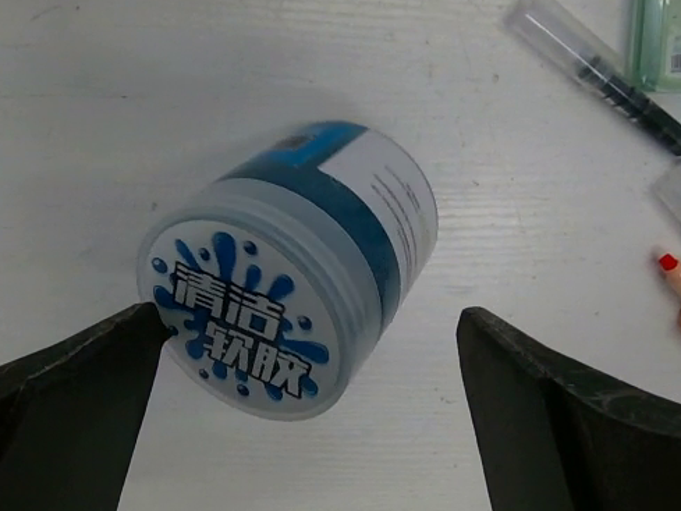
Prompt: what is distance of the surface at (x=269, y=31) to the camera
(in centimetres)
Response: 18.4 cm

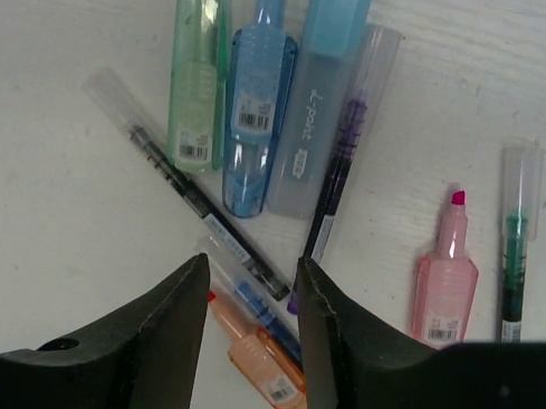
Prompt: what is distance of the surface at (x=79, y=213) to the camera
(in centimetres)
Response: 23.6 cm

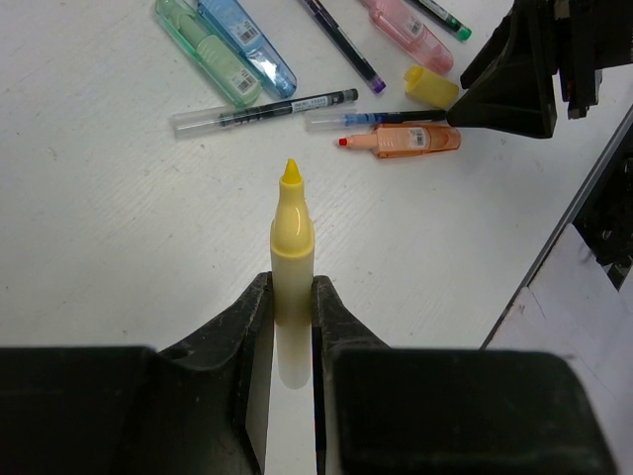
Prompt: what is distance of the surface at (x=327, y=265) to the camera
(in centimetres)
Response: 29.9 cm

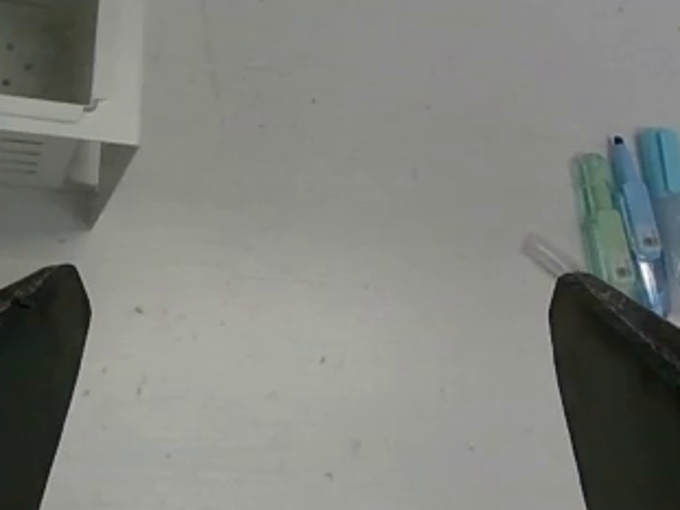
Prompt: what is distance of the surface at (x=501, y=360) to the camera
(in centimetres)
Response: 47.8 cm

